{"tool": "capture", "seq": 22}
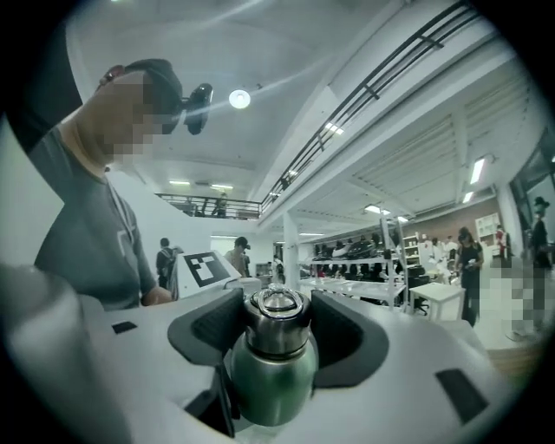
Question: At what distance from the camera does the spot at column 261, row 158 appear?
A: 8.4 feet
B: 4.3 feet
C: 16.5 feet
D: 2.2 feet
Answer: C

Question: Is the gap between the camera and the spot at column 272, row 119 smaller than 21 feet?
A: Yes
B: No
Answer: A

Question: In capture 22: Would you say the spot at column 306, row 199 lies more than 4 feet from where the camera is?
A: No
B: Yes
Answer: B

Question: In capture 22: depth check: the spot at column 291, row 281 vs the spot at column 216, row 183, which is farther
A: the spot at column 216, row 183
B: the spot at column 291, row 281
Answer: A

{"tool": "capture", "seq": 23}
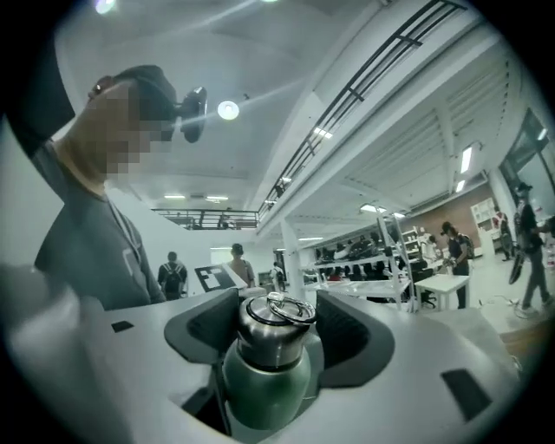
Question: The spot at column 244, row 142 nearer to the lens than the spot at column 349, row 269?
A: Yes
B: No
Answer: B

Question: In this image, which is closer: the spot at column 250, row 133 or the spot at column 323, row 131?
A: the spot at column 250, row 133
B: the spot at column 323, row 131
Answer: B

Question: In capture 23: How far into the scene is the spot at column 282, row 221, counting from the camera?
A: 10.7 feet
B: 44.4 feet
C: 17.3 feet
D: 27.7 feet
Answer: A

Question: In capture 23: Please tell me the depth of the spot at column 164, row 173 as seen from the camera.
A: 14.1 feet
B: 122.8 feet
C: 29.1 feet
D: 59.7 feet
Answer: A

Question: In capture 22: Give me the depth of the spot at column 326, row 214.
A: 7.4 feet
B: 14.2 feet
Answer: B

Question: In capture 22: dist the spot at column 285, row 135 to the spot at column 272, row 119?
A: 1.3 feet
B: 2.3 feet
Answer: B

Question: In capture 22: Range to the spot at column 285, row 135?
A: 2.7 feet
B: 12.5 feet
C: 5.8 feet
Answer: B

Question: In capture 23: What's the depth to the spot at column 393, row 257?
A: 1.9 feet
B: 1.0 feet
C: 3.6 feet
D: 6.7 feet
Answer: C

